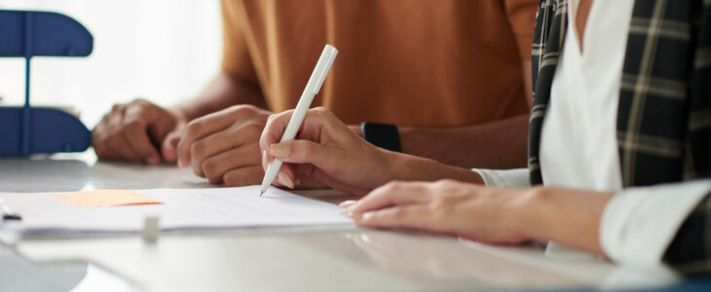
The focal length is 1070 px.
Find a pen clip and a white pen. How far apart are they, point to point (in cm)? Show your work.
Pen clip: at (325, 68), depth ~ 85.4 cm
White pen: at (302, 109), depth ~ 85.4 cm
Offset in the image plane ~ 3.8 cm
Depth offset = 85.4 - 85.4 = 0.0 cm
Straight-line distance = sqrt(offset in the image plane**2 + depth offset**2) = sqrt(3.8**2 + 0.0**2) = 3.8 cm
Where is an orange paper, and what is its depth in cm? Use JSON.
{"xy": [105, 198], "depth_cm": 78.9}
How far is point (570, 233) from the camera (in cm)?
63.1
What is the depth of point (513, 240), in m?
0.658
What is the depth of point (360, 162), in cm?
86.2
